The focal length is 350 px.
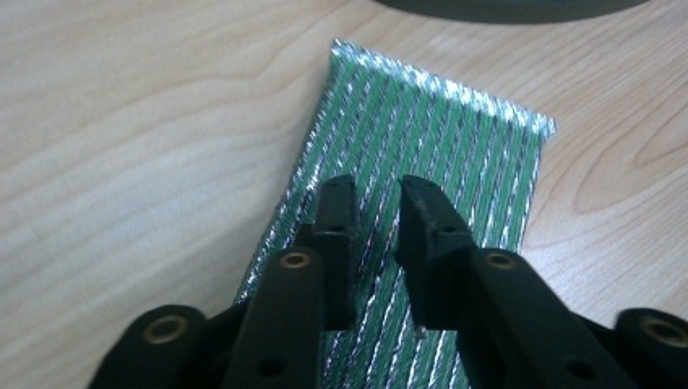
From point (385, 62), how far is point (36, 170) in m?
0.134

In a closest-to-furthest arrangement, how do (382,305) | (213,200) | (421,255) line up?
(421,255)
(382,305)
(213,200)

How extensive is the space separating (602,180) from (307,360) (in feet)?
0.507

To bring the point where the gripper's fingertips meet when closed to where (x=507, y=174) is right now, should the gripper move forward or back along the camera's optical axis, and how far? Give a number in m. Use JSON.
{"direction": "forward", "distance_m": 0.019}

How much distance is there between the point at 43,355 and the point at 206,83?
0.108m

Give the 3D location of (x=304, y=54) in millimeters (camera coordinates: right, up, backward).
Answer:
(-17, 60, -150)

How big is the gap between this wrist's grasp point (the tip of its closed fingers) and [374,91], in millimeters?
50

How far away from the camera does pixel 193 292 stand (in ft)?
0.394

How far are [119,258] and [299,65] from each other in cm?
10.0

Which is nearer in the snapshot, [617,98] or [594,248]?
[594,248]

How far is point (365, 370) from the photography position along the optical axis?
3.85 inches

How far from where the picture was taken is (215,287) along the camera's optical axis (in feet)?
0.397

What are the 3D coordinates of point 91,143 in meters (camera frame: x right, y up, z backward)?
(-0.094, 0.019, -0.130)

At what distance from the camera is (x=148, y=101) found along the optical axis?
137mm

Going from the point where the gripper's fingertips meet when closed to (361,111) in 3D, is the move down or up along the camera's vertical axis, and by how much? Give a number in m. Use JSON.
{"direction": "up", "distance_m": 0.038}

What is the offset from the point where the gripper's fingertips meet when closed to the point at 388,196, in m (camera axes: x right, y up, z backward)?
(0.005, 0.007, -0.004)

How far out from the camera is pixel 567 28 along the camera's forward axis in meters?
0.170

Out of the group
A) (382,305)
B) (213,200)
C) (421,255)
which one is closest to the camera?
(421,255)

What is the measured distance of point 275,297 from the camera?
62mm

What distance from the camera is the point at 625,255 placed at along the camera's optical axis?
0.140 meters

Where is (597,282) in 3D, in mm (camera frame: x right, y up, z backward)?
(99, -34, -136)

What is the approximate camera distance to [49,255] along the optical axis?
0.118 metres

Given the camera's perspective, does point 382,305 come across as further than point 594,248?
No

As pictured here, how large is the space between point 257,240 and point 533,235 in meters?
0.106

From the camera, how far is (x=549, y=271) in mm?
135

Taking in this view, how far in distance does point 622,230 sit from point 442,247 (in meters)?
0.115

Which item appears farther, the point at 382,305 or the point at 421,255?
the point at 382,305
